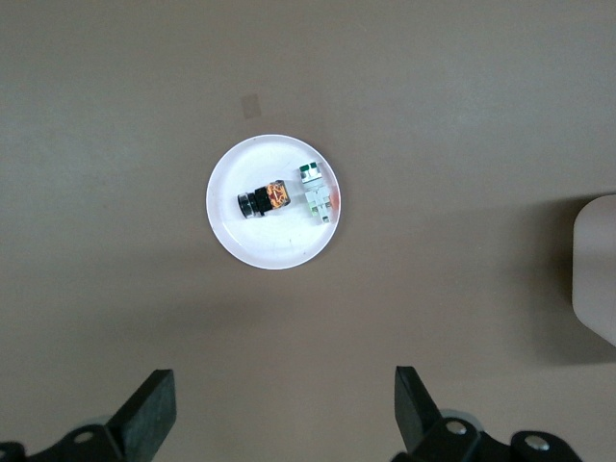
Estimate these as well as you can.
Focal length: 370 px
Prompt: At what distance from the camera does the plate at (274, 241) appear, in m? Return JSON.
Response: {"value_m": 0.537}

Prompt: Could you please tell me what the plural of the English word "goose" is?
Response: It is "geese".

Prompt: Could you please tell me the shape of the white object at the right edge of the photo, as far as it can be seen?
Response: The visible part has straight sides and rounded corners.

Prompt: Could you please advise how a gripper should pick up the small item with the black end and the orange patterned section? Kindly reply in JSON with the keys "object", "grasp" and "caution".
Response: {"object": "small item with a black end and an orange patterned section", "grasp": "close the jaws gently across its narrow sides, near the middle", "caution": "avoid bumping the green and white item beside it"}

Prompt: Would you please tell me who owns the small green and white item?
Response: I'm afraid the photo can't show who owns it.

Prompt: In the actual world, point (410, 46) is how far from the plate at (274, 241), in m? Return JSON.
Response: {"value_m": 0.322}

